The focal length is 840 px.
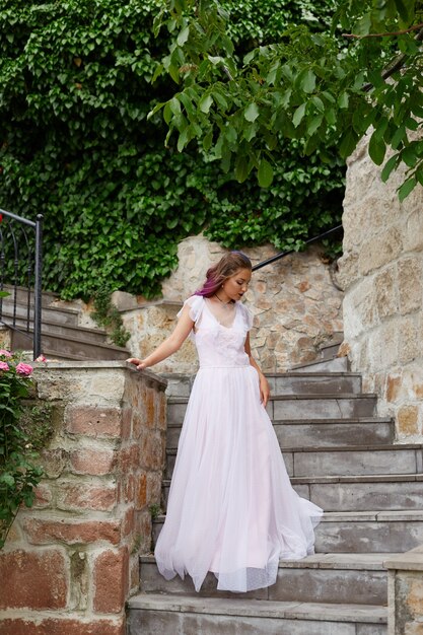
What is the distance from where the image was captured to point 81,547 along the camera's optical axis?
12.1 feet

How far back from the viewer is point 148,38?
8.07 meters

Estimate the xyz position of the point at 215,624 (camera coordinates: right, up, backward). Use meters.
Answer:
(0.02, -1.29, -3.54)

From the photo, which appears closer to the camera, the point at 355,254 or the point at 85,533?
the point at 85,533

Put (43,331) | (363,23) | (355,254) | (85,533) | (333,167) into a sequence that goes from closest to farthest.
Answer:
1. (363,23)
2. (85,533)
3. (355,254)
4. (43,331)
5. (333,167)

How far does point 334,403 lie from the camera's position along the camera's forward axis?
507cm

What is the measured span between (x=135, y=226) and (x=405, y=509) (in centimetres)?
498

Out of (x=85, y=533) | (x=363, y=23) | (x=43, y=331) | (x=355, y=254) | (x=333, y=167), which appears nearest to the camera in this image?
(x=363, y=23)

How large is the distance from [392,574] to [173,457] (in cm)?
201

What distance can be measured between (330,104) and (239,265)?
84 cm

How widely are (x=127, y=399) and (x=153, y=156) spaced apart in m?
4.97

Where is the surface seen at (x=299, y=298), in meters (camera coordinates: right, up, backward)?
(0.85, 0.18, -8.11)

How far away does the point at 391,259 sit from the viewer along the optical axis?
17.1 feet

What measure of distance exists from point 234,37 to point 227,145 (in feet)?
14.6

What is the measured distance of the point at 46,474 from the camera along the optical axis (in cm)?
376

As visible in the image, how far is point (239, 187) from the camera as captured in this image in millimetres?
8375

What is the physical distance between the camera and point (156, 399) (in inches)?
171

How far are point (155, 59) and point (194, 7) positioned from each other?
4219mm

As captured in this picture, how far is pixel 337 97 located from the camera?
3814 millimetres

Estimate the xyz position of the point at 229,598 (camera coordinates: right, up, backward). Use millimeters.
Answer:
(80, -1228, -3668)

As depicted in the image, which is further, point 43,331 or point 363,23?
point 43,331

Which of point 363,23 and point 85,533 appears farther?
point 85,533

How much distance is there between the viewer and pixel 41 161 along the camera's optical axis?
8.75m
